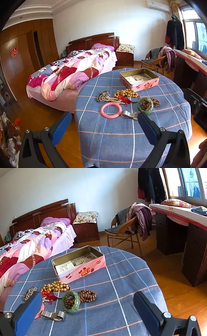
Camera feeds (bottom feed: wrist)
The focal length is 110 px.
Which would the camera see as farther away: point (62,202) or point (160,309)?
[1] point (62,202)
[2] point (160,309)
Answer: [1] point (62,202)
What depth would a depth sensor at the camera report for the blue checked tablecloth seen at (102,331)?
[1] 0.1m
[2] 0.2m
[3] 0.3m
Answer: [2] 0.2m
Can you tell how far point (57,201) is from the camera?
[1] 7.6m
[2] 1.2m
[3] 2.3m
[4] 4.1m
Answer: [3] 2.3m
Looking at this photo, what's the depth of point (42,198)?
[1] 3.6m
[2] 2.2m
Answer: [2] 2.2m
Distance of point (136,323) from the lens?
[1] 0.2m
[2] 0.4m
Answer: [1] 0.2m
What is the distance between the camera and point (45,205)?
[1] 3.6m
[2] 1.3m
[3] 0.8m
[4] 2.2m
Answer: [4] 2.2m
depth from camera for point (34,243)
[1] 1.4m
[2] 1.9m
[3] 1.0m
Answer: [3] 1.0m
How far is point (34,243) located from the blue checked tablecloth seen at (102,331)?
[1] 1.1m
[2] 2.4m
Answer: [1] 1.1m
